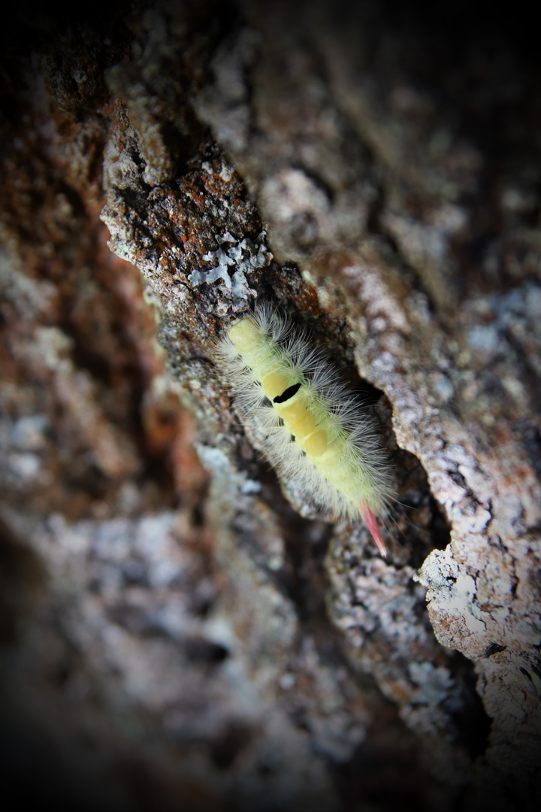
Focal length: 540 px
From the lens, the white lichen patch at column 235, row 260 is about 7.5 centimeters away.
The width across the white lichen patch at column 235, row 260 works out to 1.1 centimeters.
